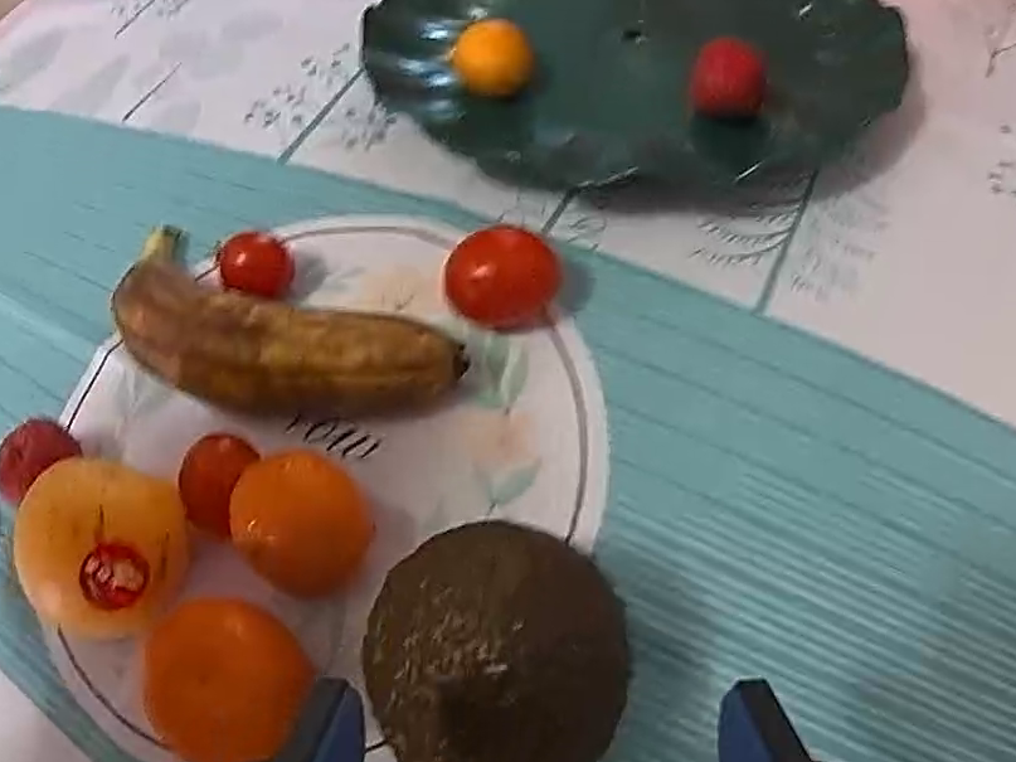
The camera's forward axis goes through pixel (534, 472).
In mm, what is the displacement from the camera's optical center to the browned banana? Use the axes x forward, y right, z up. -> (217, -91, 43)
